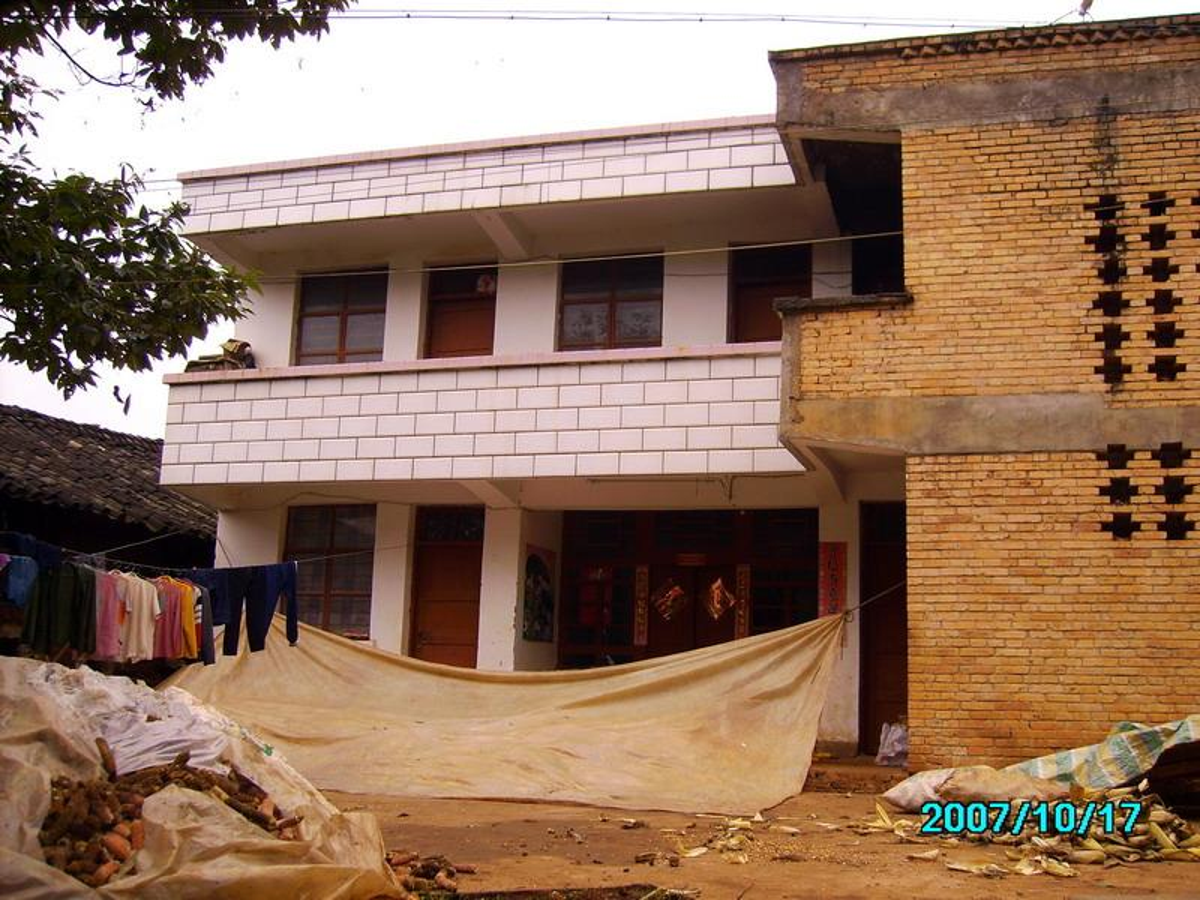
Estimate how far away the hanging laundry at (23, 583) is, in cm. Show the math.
Edge pixels: (20, 555), (20, 605)
Physical span: about 29.8 cm
Apparent span = 605 - 555 = 50 px
Focal length: about 1210 px
Distance from the camera = focal length * physical span / apparent span = 1210 * 29.8 / 50 = 721.2 cm
